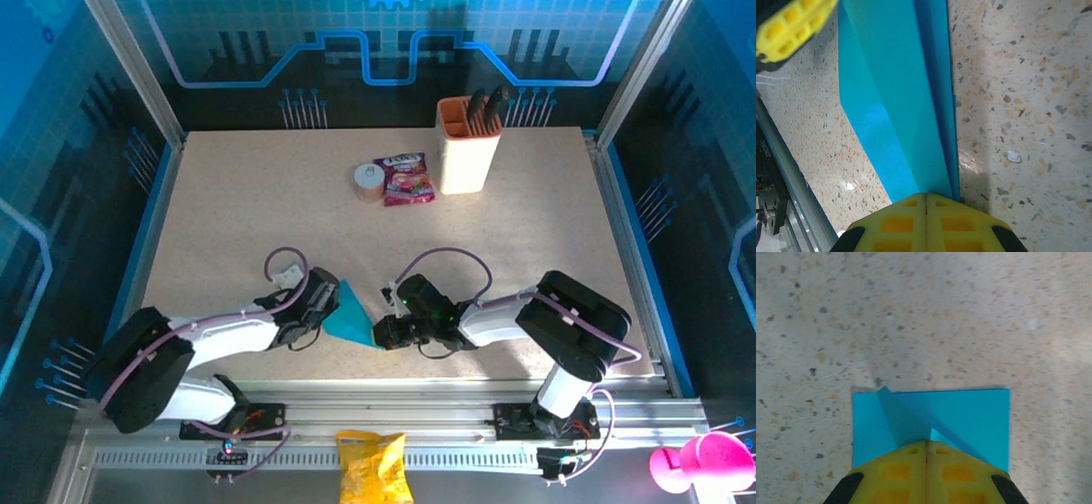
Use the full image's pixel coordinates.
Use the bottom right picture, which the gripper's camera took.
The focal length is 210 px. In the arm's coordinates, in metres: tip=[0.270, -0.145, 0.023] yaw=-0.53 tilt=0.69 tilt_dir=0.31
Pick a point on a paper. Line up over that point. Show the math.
Paper: pixel (971, 415)
Spot straight below the gripper: (914, 444)
Error right in the image ≈ 0.036 m
Error up in the image ≈ 0.013 m
Image right, in the arm's axes = (cos(yaw), sin(yaw)) = (cos(-0.53), sin(-0.53)) = (0.863, -0.506)
Image up, in the arm's axes = (-sin(yaw), cos(yaw)) = (0.506, 0.863)
Move = error right × image right + error up × image up = 0.036 × (0.863, -0.506) + 0.013 × (0.506, 0.863) = (0.038, -0.007) m
New position = tip + move = (0.270, -0.145) + (0.038, -0.007) = (0.308, -0.152) m
Length of the move = √(0.038² + (-0.007)²) = 0.039 m
Lined up to begin with (within 0.02 m)? 0.039 ≥ 0.02, so no
